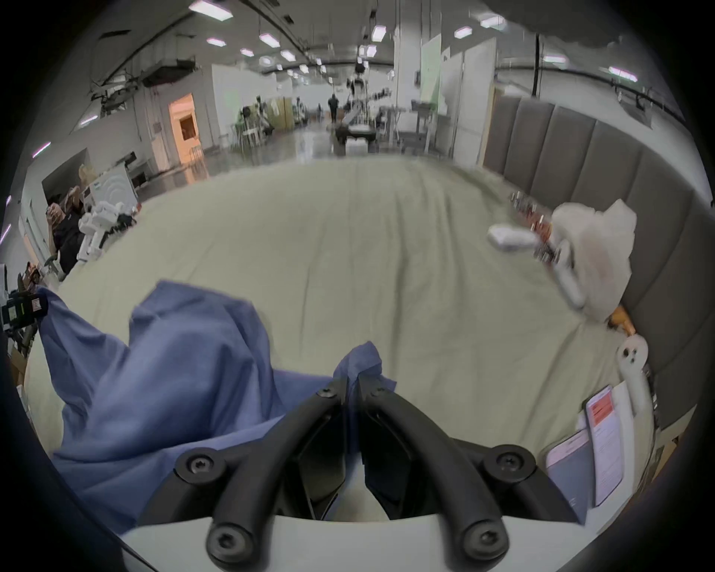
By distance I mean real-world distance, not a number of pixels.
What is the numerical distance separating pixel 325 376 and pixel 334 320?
0.208ft

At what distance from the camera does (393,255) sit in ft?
0.958

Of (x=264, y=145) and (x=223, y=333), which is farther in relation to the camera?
(x=264, y=145)

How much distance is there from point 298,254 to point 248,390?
0.198 metres

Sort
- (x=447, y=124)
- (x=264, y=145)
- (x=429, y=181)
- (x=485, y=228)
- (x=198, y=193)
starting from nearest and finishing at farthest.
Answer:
(x=485, y=228) → (x=429, y=181) → (x=198, y=193) → (x=447, y=124) → (x=264, y=145)

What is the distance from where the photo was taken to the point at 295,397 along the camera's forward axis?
0.158m

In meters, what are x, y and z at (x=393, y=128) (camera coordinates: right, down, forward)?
(0.605, -2.739, 2.974)

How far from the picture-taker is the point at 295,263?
28.2 cm

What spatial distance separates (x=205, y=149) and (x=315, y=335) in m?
7.408

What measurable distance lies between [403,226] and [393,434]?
1.074 feet

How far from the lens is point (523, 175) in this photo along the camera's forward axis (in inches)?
19.70

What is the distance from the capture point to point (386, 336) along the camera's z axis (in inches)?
8.17

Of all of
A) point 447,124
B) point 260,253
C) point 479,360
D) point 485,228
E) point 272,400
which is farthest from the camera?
point 447,124

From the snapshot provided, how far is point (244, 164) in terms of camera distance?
117.54 inches

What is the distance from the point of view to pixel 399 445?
60 millimetres

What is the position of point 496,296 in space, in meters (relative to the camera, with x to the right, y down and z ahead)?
(0.182, 0.013, 0.241)

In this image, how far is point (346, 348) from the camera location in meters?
0.199

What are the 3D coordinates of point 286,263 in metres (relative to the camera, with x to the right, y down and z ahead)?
(-0.100, -0.033, 0.283)

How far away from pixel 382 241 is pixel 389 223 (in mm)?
55

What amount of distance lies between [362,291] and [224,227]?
0.325 m

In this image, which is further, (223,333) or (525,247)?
(525,247)

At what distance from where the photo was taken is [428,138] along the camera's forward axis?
9.479ft
